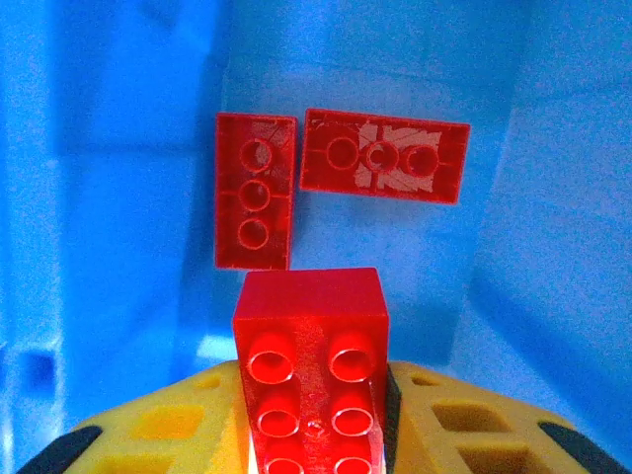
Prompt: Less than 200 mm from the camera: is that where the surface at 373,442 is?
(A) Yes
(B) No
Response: A

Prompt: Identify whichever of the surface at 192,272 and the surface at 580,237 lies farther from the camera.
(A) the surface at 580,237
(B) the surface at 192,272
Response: B

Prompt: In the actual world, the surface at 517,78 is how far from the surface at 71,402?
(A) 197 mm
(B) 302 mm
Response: A

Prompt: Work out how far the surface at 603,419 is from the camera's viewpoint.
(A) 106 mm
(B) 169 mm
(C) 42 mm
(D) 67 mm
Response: A

